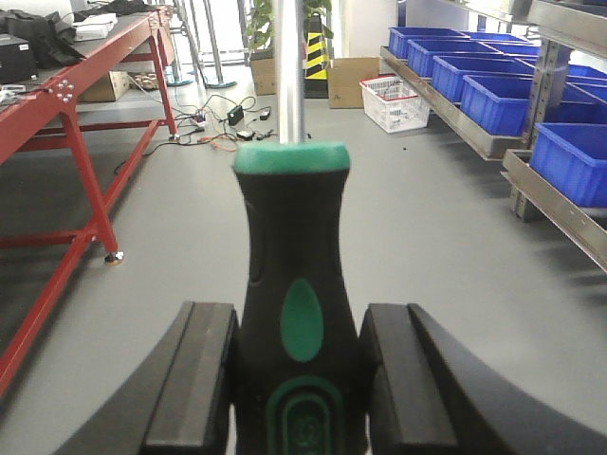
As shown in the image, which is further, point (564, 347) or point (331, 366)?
point (564, 347)

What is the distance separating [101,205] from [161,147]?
1273 millimetres

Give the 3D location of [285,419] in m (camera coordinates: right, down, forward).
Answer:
(-0.004, 0.045, 0.101)

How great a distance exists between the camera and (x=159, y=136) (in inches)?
127.89

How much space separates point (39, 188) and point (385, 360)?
9.923 feet

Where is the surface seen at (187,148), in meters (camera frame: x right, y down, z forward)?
(-0.750, -0.415, 3.055)

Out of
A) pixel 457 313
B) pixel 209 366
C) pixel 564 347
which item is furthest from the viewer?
pixel 457 313

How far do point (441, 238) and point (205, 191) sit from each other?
1.243m

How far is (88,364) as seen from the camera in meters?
1.545

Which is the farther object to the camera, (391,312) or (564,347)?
(564,347)

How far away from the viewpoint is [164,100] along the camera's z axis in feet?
10.003

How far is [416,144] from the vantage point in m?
2.835

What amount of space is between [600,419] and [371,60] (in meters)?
2.662

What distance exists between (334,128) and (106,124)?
4.954ft

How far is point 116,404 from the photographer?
0.079 m

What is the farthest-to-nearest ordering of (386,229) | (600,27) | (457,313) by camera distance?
(386,229), (457,313), (600,27)

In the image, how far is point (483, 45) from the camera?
292.8 cm

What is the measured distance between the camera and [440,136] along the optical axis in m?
2.918

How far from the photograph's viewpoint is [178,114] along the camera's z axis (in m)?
3.623

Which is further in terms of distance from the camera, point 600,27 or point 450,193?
point 450,193

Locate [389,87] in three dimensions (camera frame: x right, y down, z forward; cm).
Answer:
(59.8, -86.3, 325.9)

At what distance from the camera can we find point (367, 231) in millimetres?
2079

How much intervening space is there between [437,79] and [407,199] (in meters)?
0.725
